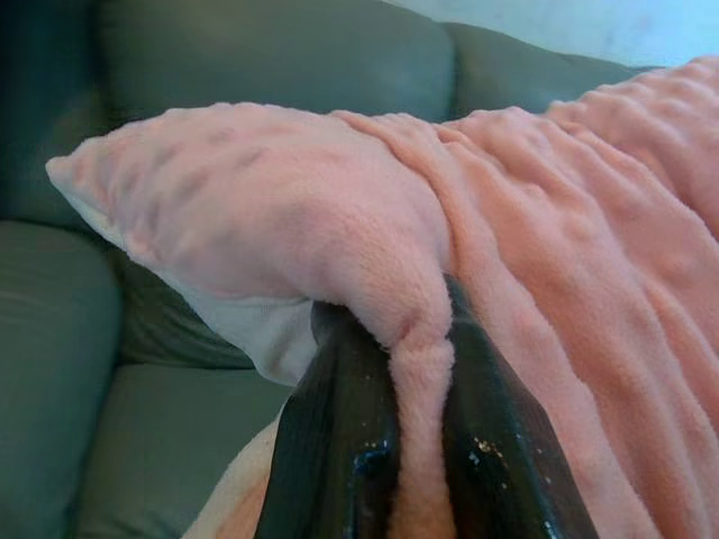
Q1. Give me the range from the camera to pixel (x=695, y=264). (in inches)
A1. 5.0 inches

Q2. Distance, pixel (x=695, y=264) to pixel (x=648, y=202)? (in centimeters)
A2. 2.2 centimeters

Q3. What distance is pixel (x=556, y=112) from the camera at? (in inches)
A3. 6.8 inches

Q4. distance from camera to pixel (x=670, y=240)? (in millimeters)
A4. 131 millimeters

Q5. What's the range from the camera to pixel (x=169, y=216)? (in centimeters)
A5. 12.5 centimeters

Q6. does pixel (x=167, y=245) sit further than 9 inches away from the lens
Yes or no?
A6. no

